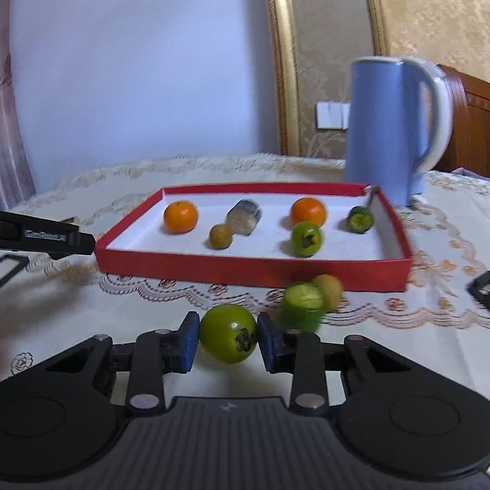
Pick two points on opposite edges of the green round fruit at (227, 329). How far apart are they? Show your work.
Real span: about 3.0 cm
Opposite edges: (226, 303), (229, 364)
Apparent span = sqrt((229 - 226)^2 + (364 - 303)^2) = 61 px
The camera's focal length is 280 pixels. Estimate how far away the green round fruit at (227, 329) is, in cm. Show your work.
Depth = focal length * real span / apparent span = 280 * 3.0 / 61 = 13.8 cm
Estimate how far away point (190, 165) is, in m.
0.687
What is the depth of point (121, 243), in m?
0.329
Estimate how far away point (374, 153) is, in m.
0.364
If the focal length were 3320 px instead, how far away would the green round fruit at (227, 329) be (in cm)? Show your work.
Depth = focal length * real span / apparent span = 3320 * 3.0 / 61 = 163.3 cm
